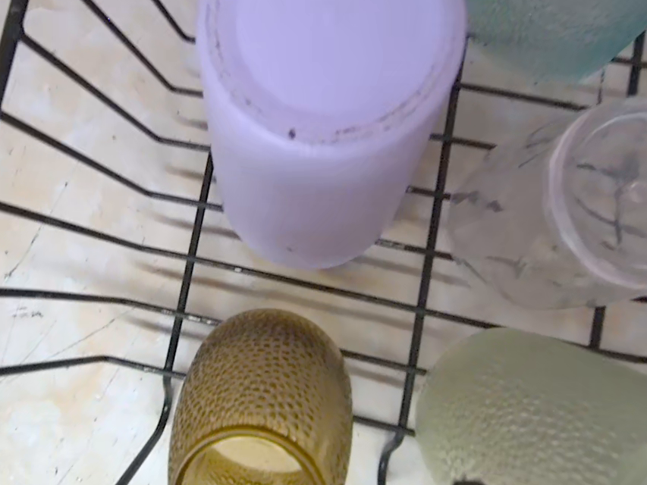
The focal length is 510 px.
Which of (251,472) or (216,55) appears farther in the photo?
(251,472)

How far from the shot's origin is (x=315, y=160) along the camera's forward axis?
113 mm

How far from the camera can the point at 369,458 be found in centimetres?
25.6

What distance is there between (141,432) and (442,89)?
21.4 cm

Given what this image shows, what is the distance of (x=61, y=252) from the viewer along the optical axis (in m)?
0.253

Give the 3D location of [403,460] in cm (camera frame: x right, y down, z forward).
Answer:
(3.7, 9.9, 25.7)

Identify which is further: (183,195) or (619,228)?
(183,195)

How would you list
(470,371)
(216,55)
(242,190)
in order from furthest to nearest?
(470,371) → (242,190) → (216,55)

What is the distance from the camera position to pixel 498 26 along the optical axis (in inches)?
9.28

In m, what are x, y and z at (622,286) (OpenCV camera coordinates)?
(0.090, 0.013, 0.174)

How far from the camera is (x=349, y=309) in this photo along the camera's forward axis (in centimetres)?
26.1

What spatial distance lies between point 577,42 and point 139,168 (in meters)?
0.206

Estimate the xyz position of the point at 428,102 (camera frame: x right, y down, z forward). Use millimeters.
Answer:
(22, -28, 115)

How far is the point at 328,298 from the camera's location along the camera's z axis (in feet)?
0.857

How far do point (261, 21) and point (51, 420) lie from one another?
0.737ft

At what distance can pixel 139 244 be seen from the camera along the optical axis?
251mm

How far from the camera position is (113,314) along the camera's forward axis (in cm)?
25.2

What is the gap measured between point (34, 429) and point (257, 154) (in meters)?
0.212

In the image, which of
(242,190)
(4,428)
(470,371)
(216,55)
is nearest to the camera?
(216,55)

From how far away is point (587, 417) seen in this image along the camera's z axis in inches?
5.71

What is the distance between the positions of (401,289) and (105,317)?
0.498 feet

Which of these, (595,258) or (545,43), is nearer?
(595,258)

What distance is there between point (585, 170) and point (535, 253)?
0.102 feet
